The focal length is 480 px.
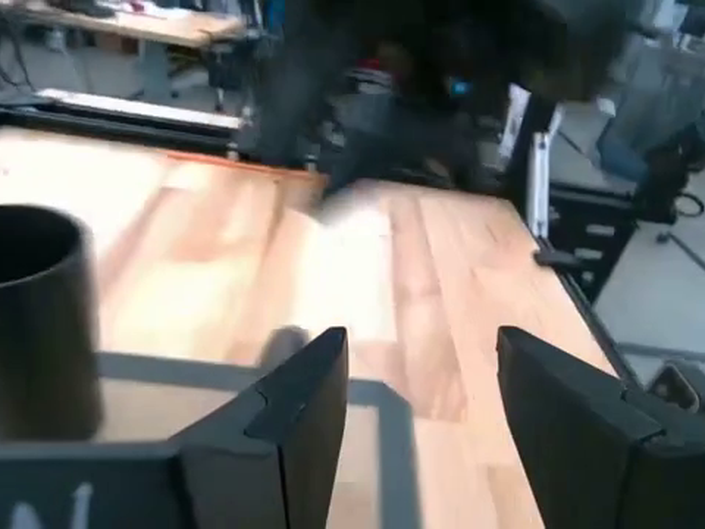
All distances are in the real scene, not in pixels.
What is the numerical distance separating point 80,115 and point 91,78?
8.701ft

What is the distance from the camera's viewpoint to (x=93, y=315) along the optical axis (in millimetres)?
262

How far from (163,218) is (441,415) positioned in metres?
0.36

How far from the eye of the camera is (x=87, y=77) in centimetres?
291.0

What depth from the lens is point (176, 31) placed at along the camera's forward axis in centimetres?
186.1

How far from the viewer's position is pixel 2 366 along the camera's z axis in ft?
0.75

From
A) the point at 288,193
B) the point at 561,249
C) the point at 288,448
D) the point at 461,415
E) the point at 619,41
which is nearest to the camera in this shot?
the point at 288,448

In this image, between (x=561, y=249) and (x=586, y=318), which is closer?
(x=586, y=318)

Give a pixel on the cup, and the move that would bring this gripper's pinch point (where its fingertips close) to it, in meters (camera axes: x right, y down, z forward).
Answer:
(5, 318), offset (-0.168, 0.003, 0.106)

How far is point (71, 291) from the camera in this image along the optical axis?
232 millimetres

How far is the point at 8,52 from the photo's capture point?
1892 mm

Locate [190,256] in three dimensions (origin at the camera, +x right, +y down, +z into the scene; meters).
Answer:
(-0.157, -0.008, 0.472)

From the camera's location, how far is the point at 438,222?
621mm

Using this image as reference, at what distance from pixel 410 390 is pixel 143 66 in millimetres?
2381

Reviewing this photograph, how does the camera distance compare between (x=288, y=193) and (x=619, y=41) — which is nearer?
(x=619, y=41)

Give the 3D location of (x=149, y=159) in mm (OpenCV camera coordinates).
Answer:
(-268, -139, 647)

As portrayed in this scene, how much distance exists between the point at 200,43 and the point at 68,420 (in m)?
1.90

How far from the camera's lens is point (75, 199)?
533 millimetres
